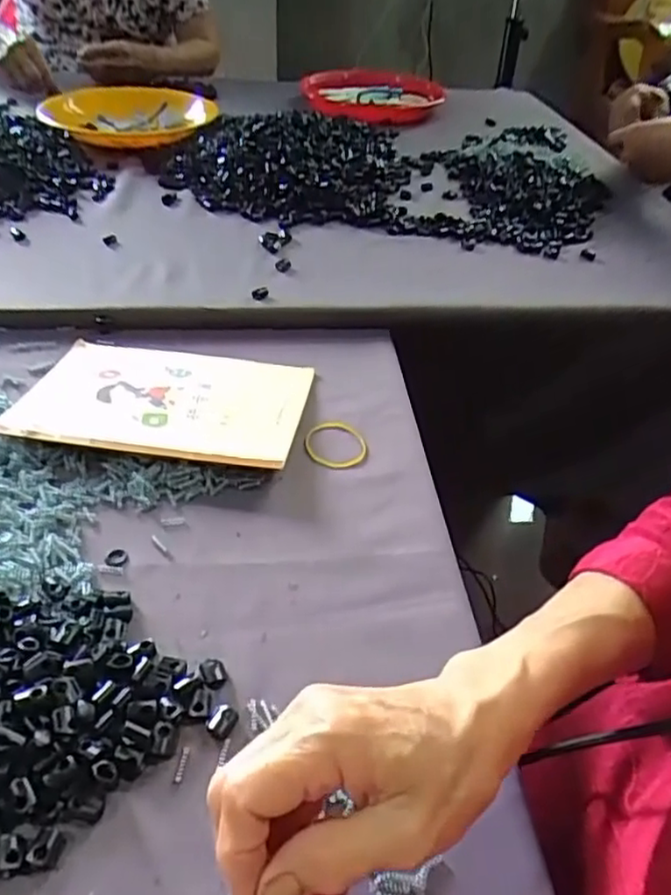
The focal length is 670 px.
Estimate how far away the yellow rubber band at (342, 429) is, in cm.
49.6
